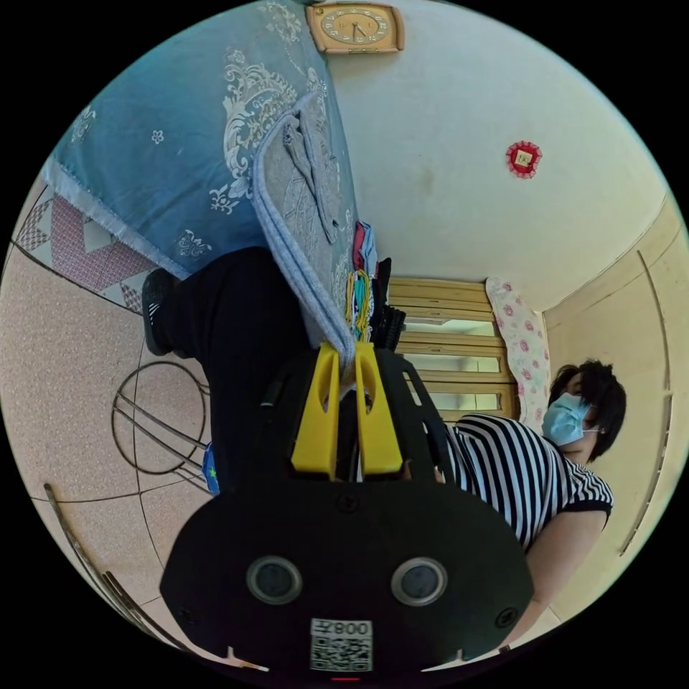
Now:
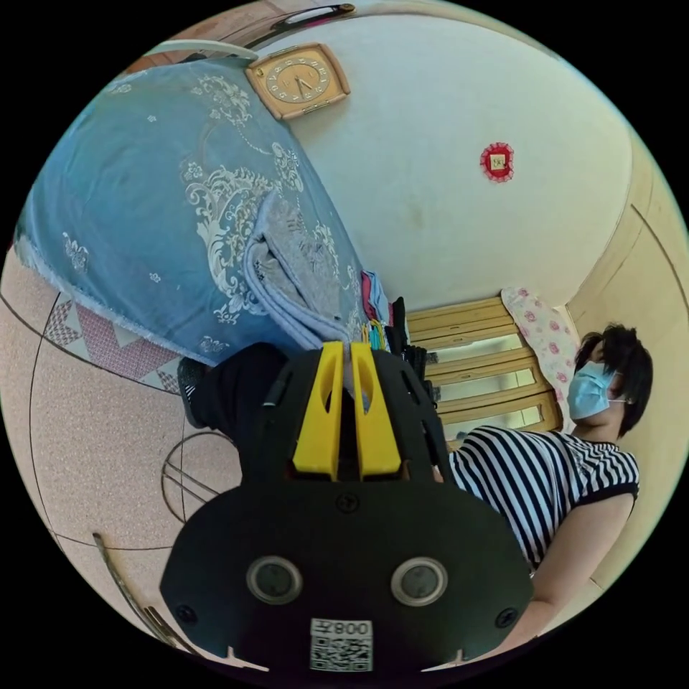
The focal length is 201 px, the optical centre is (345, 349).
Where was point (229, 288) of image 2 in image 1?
[237, 167]
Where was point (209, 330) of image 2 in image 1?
[194, 220]
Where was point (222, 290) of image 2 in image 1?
[229, 167]
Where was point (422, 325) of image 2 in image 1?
[403, 291]
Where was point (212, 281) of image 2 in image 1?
[222, 153]
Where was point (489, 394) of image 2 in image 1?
[455, 372]
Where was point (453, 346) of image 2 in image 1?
[429, 318]
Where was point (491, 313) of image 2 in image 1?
[472, 297]
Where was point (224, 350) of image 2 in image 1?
[203, 255]
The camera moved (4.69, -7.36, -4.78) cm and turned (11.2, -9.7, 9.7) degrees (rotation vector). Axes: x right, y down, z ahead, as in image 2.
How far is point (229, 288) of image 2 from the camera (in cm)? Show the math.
Match in image 1: (237, 167)
Lens distortion: too large to triangulate
Depth by eye ≈ 28.6 cm
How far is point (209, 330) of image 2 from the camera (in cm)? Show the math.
Match in image 1: (194, 220)
Lens distortion: too large to triangulate
Depth by eye ≈ 33.4 cm
